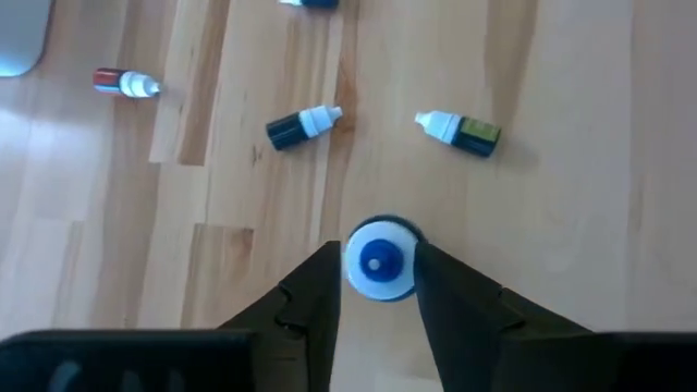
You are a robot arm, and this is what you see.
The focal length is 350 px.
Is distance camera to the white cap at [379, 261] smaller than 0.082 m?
No.
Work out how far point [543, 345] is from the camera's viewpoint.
0.050 m.
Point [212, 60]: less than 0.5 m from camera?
Yes.
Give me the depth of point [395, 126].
0.229 m.
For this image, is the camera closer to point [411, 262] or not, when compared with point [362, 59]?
Yes.
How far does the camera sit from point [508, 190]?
0.213 m.
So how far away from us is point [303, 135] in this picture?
0.224 m.
